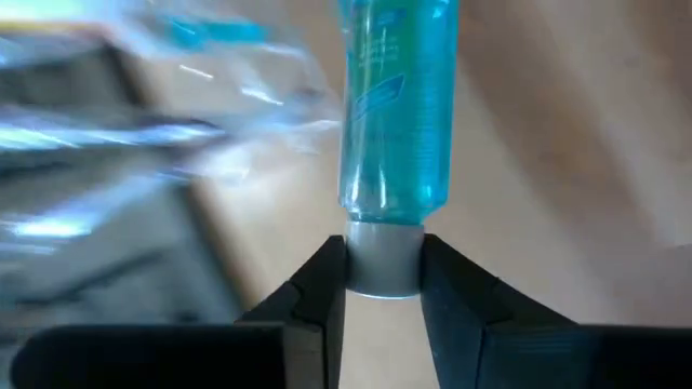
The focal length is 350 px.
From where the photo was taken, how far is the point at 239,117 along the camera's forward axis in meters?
0.312

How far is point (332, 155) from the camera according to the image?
0.265m

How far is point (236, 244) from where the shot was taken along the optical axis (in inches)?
14.81

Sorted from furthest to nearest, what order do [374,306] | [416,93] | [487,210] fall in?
[374,306]
[487,210]
[416,93]

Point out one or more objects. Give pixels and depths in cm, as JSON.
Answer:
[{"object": "teal tube", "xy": [395, 108], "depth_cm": 8.8}]

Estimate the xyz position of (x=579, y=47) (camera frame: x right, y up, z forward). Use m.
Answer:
(0.108, 0.071, 0.162)

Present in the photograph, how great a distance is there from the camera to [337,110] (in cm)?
24.9

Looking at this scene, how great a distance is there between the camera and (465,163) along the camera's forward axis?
0.209 metres

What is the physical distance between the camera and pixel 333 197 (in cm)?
27.7

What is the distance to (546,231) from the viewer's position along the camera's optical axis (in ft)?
0.635

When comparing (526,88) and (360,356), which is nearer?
(526,88)

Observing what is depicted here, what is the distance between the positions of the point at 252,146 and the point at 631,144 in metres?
0.267

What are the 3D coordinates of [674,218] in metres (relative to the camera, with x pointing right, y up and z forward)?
(0.151, -0.009, 0.161)

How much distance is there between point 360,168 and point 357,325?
24.2cm

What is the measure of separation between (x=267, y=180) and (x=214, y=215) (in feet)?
0.346

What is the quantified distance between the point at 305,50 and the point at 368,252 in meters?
0.202

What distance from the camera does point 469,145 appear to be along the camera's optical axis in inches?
8.05

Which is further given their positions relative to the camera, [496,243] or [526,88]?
[496,243]
